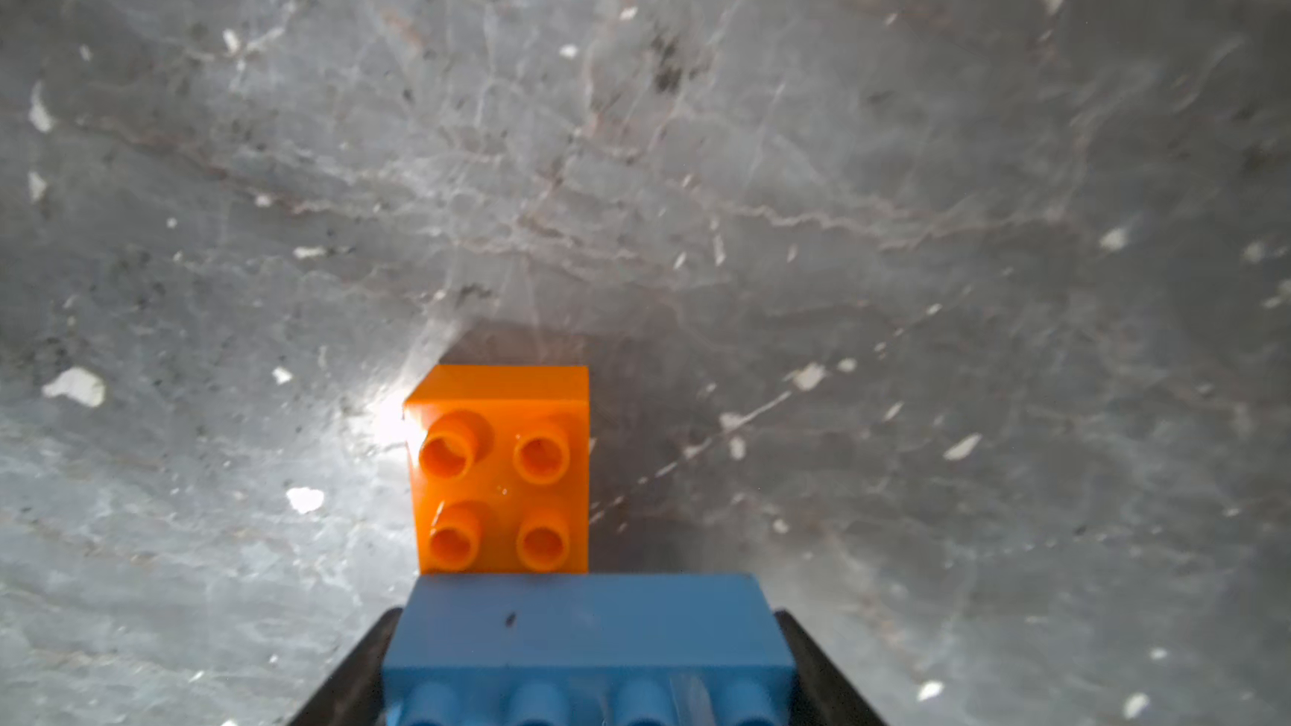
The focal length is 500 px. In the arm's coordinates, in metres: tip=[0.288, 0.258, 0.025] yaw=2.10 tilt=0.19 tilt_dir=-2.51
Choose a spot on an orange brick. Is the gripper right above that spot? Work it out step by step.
Orange brick: pixel (496, 423)
Spot straight below the gripper: (598, 635)
Offset right in the picture ≈ -0.018 m
Offset up in the picture ≈ 0.041 m
Picture right, in the arm's axes = (cos(yaw), sin(yaw)) = (cos(2.10), sin(2.10)) = (-0.505, 0.863)
Picture up, in the arm's axes = (-sin(yaw), cos(yaw)) = (-0.863, -0.505)
Move = offset right · picture right + offset up · picture up = -0.018 · (-0.505, 0.863) + 0.041 · (-0.863, -0.505) = (-0.026, -0.036) m
Target = tip + move = (0.288, 0.258) + (-0.026, -0.036) = (0.262, 0.222) m
Distance to move = √((-0.026)² + (-0.036)²) = 0.044 m
Lined up (within 0.02 m)? 0.044 ≥ 0.02, so no
